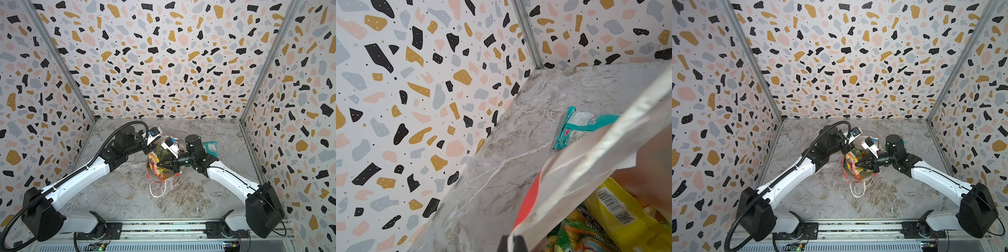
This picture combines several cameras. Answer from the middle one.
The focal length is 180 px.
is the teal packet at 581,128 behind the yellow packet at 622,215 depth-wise yes
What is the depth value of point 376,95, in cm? 41.4 cm
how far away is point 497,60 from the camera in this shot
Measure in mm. 642 mm
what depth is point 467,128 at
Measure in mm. 592 mm
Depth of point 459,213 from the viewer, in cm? 46.5 cm
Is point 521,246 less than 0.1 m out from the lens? yes
